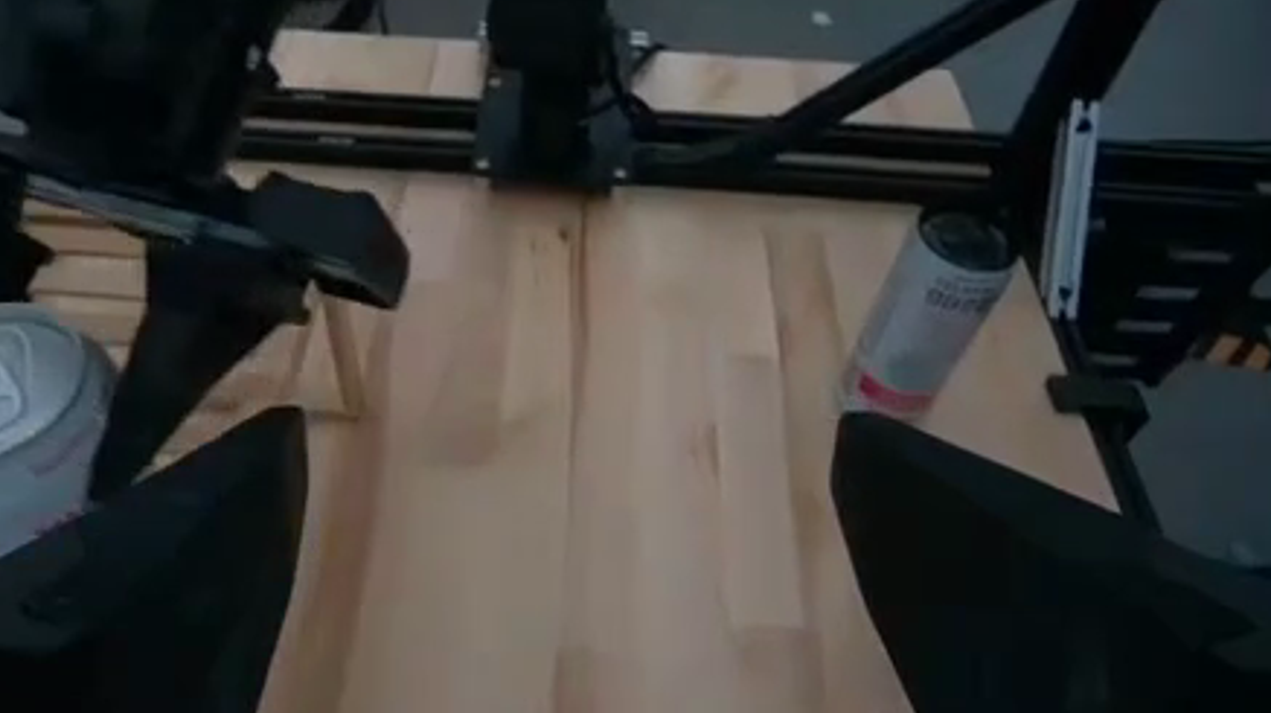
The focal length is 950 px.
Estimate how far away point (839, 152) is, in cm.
78.2
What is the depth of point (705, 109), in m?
0.824
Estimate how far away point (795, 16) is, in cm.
257.3
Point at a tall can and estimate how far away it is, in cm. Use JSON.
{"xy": [949, 277], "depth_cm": 49.5}
